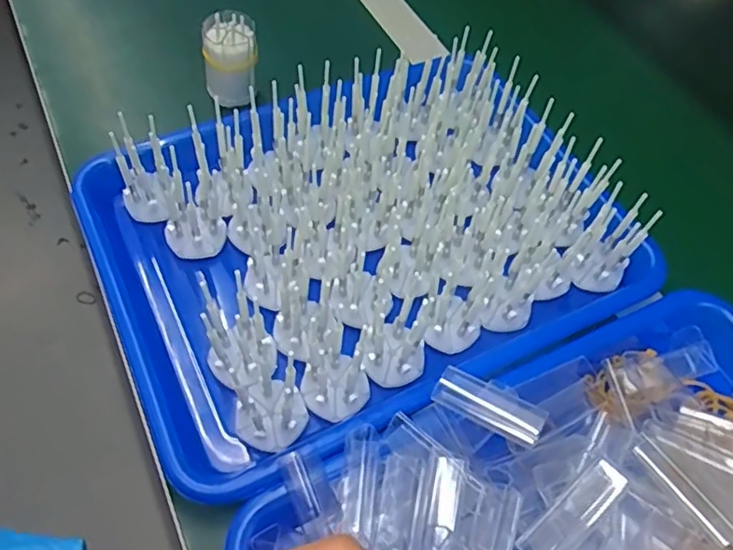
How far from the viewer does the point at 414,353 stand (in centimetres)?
36.0

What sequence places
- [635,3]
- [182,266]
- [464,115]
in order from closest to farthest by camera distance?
[182,266] → [464,115] → [635,3]

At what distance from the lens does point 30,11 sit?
54.8 cm

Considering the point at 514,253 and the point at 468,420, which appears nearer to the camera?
the point at 468,420

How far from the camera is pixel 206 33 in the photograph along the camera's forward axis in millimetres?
442

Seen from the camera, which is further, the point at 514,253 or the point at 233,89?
the point at 233,89

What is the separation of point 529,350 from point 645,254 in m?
0.111

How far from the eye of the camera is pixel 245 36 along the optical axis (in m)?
0.437

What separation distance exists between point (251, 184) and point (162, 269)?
0.085 m

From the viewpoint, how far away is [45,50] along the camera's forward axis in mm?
513

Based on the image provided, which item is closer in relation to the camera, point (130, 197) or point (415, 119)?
point (130, 197)

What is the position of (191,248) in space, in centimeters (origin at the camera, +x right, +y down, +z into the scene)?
(-11.4, -1.7, 39.2)

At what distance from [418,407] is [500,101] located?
0.233m

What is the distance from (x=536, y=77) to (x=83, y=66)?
1.235ft

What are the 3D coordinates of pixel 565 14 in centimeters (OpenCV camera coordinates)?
(47.8, -62.7, 146.2)

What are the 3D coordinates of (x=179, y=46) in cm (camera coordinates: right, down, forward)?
(-18.3, -22.3, 58.0)

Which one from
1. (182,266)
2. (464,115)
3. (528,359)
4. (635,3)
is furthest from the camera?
(635,3)

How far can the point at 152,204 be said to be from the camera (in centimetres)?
39.5

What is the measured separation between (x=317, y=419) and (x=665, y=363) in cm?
21.0

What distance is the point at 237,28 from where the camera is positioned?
1.427 feet

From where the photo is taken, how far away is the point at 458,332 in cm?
37.2

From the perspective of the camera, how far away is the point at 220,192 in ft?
1.342

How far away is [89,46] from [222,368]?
35.9cm
